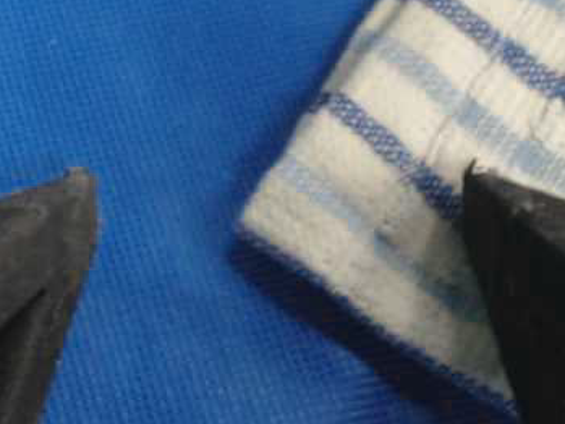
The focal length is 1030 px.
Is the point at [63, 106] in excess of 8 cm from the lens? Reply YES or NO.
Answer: YES
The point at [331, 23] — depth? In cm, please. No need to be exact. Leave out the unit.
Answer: 19
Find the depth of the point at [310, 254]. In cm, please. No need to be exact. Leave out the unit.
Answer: 17
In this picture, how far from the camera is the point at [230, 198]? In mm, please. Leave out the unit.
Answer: 177
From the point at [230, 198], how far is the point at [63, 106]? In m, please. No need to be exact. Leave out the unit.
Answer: 0.03
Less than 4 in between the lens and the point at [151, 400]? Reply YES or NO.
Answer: NO
